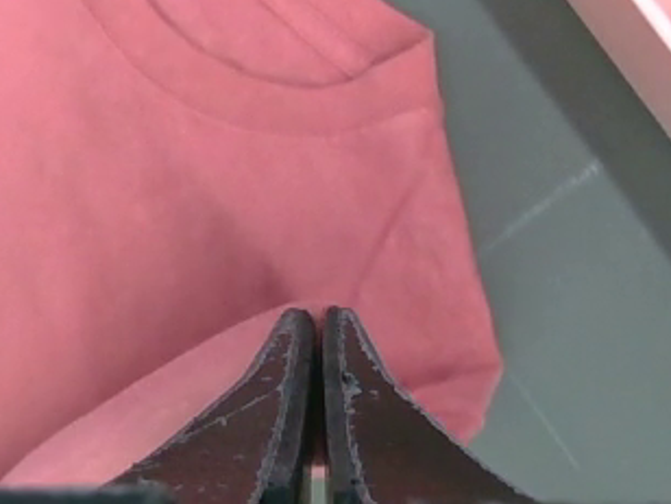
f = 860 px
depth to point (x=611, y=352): 30.5 centimetres
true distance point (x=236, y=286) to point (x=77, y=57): 10.4 centimetres
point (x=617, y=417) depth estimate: 30.6 centimetres
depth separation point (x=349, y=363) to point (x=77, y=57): 20.0 centimetres
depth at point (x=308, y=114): 30.4 centimetres
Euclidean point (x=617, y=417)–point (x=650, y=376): 1.9 centimetres
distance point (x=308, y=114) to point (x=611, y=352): 13.7 centimetres
